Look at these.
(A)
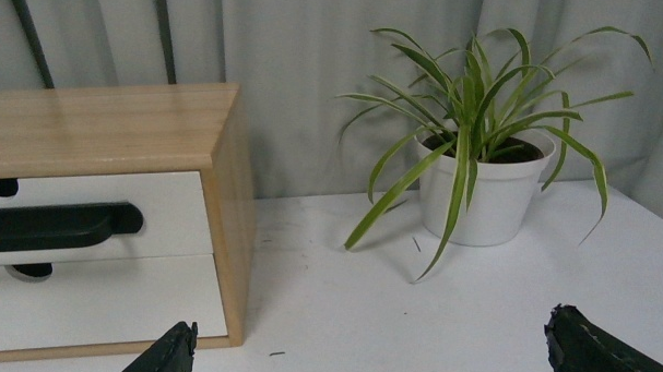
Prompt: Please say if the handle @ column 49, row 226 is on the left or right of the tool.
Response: left

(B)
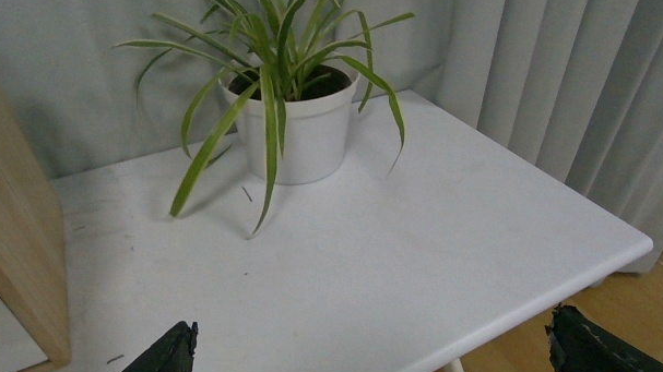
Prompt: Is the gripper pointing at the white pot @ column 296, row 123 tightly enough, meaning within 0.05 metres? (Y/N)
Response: N

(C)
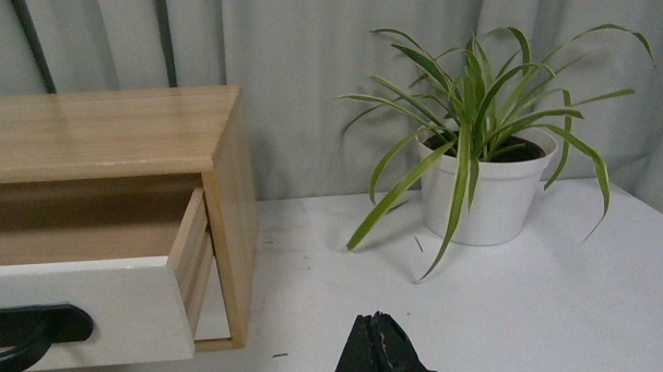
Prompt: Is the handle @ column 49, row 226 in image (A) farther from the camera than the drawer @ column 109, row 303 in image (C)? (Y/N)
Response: Y

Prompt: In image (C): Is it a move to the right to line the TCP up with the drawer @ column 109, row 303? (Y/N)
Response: N

